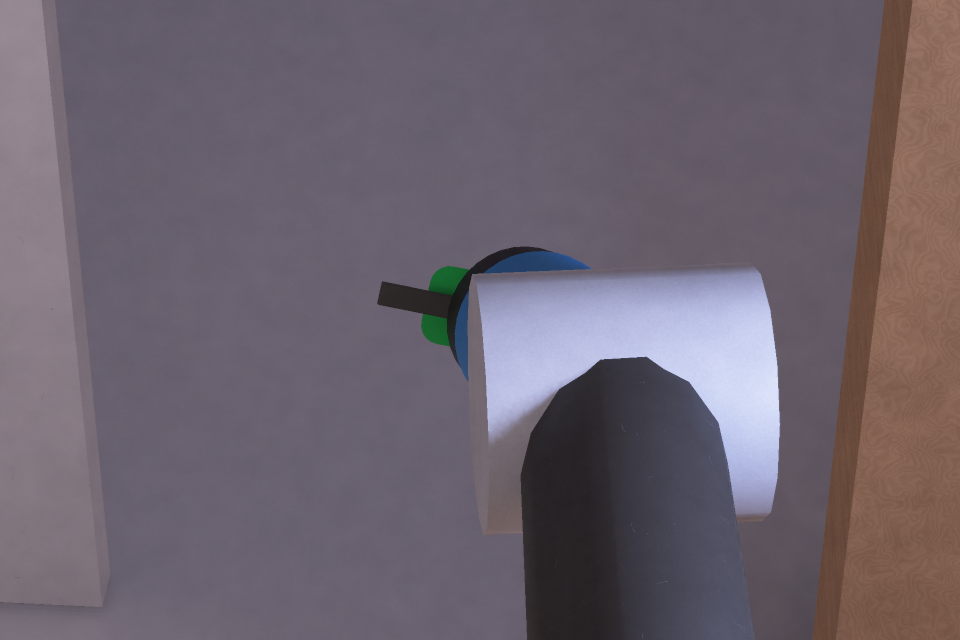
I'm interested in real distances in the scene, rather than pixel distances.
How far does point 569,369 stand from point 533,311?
0.025 m

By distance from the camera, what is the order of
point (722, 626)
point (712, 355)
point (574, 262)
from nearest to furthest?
point (722, 626), point (712, 355), point (574, 262)

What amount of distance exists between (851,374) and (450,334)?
0.710 meters

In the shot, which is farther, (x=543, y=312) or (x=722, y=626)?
(x=543, y=312)

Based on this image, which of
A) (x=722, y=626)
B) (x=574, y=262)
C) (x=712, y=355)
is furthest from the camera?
(x=574, y=262)

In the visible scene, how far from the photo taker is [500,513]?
3.075 feet

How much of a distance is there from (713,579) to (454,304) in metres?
0.315

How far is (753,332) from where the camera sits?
3.051ft

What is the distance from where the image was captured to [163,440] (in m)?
2.688

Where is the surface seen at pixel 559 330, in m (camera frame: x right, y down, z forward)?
(0.026, 0.003, 0.927)

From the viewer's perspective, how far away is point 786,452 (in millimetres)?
2683

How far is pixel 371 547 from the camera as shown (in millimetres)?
2571

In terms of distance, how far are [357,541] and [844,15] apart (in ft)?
3.531

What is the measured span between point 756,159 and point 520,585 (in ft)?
2.408

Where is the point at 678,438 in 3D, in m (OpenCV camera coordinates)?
(0.063, 0.038, 0.888)

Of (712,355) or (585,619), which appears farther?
(712,355)

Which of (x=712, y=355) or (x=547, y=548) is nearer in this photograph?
(x=547, y=548)

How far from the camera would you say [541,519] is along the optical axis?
872 mm

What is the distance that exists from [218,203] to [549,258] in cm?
194.9

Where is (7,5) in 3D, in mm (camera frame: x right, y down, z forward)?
(-357, -238, 2121)

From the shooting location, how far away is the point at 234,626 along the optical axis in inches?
97.90

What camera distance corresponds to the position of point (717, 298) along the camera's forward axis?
938 millimetres

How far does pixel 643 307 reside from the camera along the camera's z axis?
934 mm
